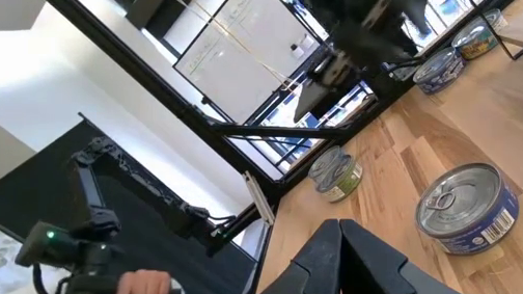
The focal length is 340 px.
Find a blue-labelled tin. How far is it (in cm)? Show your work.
Pixel: (468, 212)
Endpoints: (427, 234), (509, 185)
Apparent span = √((509 − 427)² + (234 − 185)²) = 96 px
Real span ≈ 8.0 cm
Distance from the camera = focal length × real span / apparent span = 340 × 8.0 / 96 = 28.3 cm
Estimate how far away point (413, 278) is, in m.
0.067
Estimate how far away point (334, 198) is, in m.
0.570
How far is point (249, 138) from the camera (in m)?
0.809
